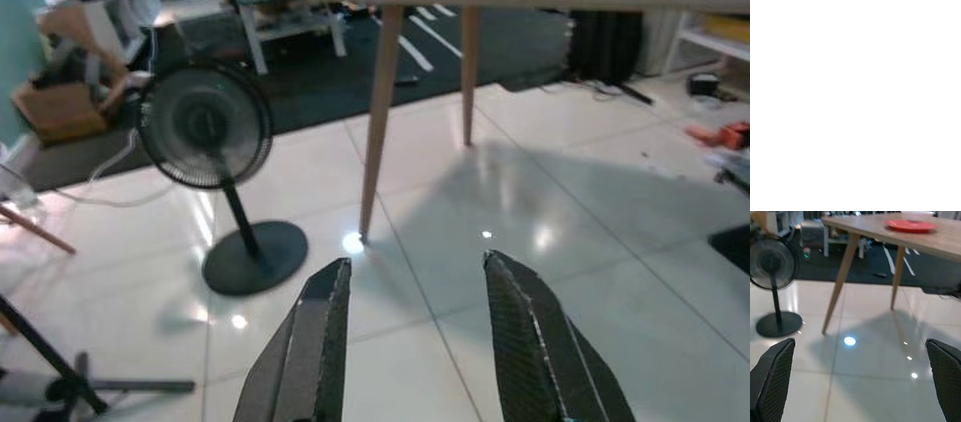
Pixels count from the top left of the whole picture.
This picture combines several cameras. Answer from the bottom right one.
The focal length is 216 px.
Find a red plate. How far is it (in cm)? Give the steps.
Position in the image: (912, 226)
Opposite edges: (886, 224), (935, 228)
Size in pixels = √((935 − 886)² + (228 − 224)²) = 49 px
True size ≈ 17.5 cm
Depth = focal length × true size / size in pixels = 216 × 17.5 / 49 = 77.1 cm
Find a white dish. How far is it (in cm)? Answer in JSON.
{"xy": [916, 214], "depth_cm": 87.4}
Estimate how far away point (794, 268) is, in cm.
116.9
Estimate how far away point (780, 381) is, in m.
0.083
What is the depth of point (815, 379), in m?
0.992
